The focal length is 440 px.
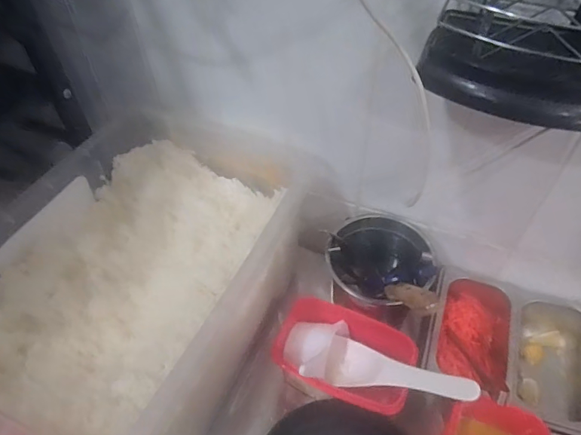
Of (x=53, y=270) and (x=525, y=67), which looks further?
(x=53, y=270)

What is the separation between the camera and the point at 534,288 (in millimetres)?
592

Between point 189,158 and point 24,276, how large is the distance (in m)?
0.249

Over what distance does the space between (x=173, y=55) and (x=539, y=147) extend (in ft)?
1.442

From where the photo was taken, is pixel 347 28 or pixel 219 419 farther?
pixel 219 419

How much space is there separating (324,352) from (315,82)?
31.2cm

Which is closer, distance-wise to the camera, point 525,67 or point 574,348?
point 525,67

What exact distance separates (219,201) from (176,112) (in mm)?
137

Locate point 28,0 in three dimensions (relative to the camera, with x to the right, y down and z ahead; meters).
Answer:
(-0.267, -0.222, 0.448)

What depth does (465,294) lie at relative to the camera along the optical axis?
2.081ft

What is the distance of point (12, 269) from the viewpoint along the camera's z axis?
493 millimetres

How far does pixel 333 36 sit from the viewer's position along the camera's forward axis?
1.472 ft

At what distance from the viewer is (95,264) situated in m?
0.549

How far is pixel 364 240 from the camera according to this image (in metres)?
0.589

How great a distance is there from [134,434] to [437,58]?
36.8cm

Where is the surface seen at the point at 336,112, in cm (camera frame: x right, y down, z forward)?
(5.4, -12.3, 51.4)

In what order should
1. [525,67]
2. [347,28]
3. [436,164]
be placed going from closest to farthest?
[525,67], [347,28], [436,164]

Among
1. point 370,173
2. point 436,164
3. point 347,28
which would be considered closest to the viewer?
point 347,28

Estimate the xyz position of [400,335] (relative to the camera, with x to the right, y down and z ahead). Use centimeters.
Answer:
(13.5, 14.5, 53.9)

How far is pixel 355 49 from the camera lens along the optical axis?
450 mm

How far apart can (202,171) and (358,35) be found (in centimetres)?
28.7

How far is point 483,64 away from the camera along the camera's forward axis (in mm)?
330

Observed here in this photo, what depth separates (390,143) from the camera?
512 mm
